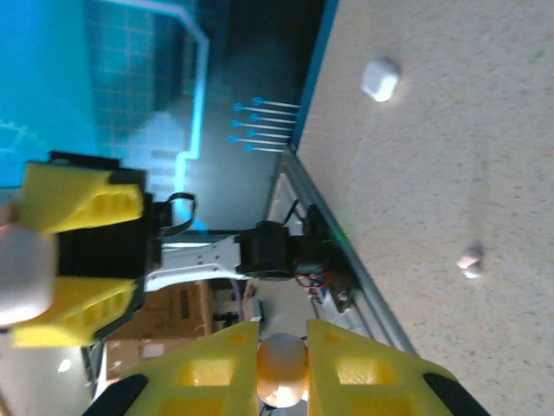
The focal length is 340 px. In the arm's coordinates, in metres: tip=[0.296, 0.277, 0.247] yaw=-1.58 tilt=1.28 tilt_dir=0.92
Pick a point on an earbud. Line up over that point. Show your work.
Earbud: pixel (283, 368)
Spot straight below the gripper: (283, 337)
Error right in the picture ≈ 0.004 m
Error up in the picture ≈ -0.007 m
Picture right, in the arm's axes = (cos(yaw), sin(yaw)) = (cos(-1.58), sin(-1.58)) = (-0.009, -1.000)
Picture up, in the arm's axes = (-sin(yaw), cos(yaw)) = (1.000, -0.009)
Move = error right · picture right + error up · picture up = 0.004 · (-0.009, -1.000) + (-0.007) · (1.000, -0.009) = (-0.007, -0.004) m
Goal = tip + move = (0.296, 0.277) + (-0.007, -0.004) = (0.289, 0.273) m
Distance to move = √((-0.007)² + (-0.004)²) = 0.008 m
Lined up already (within 0.02 m)? 0.008 < 0.02, so yes
